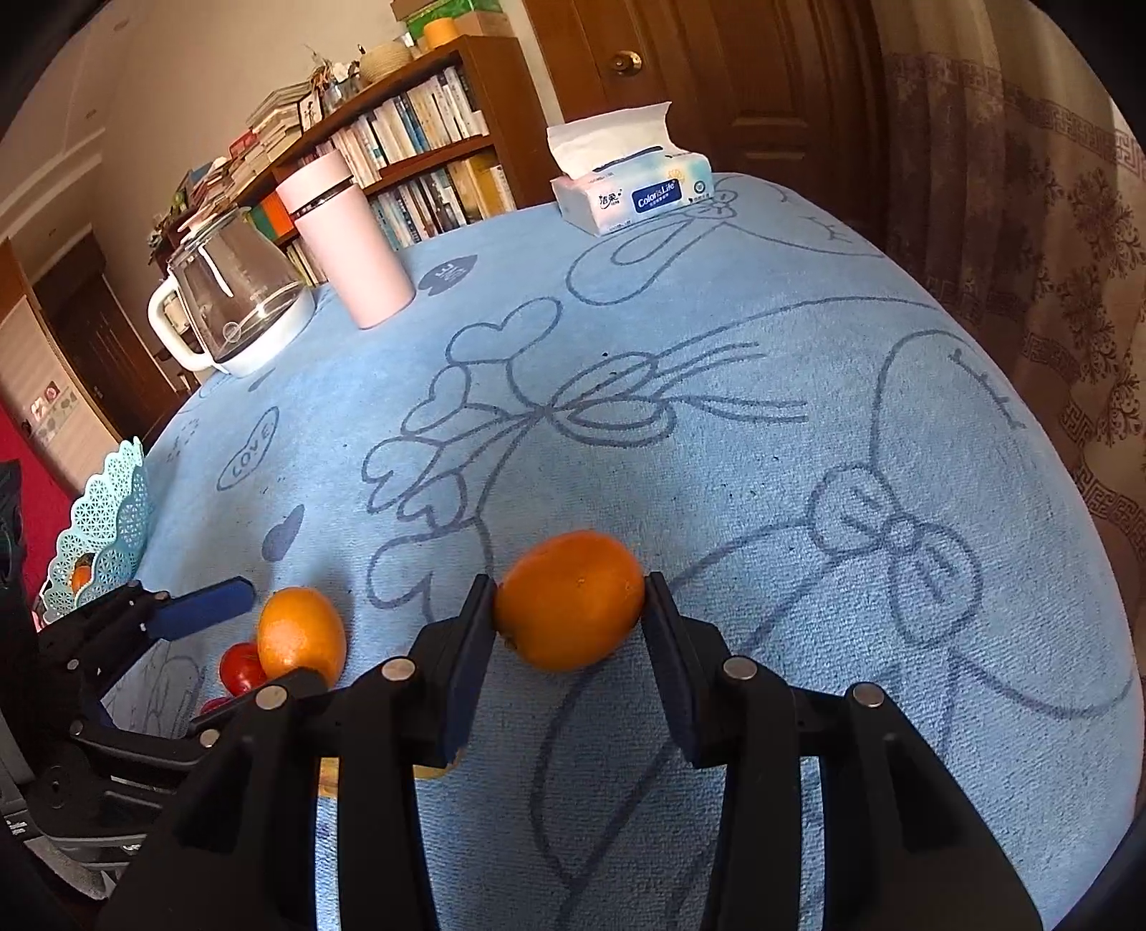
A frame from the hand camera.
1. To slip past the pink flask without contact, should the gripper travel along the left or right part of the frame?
right
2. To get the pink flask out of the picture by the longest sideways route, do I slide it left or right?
right
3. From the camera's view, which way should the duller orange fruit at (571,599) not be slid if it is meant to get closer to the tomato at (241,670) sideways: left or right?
right
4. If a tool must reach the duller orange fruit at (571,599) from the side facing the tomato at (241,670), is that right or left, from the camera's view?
left
